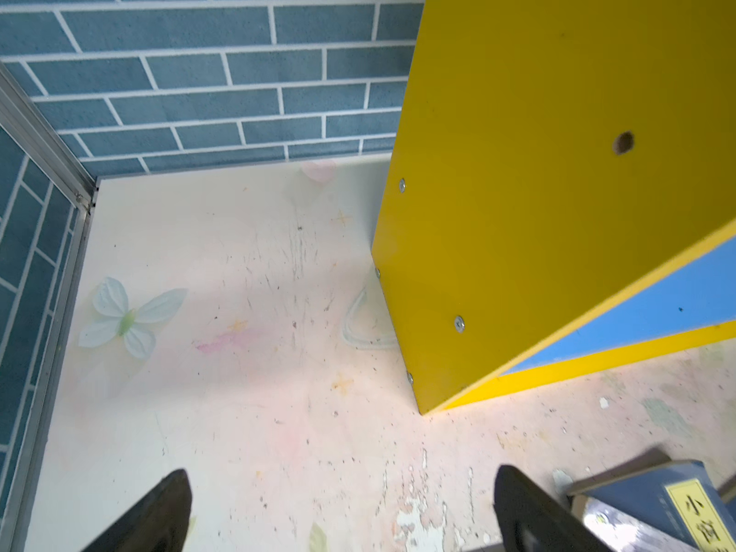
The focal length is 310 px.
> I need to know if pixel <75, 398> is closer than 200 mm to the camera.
No.
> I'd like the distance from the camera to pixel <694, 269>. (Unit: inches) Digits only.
10.5
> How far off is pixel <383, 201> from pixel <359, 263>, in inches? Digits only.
3.7
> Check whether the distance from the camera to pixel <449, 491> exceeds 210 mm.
Yes.
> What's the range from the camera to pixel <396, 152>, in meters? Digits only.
0.292
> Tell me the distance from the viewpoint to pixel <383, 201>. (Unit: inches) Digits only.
13.4
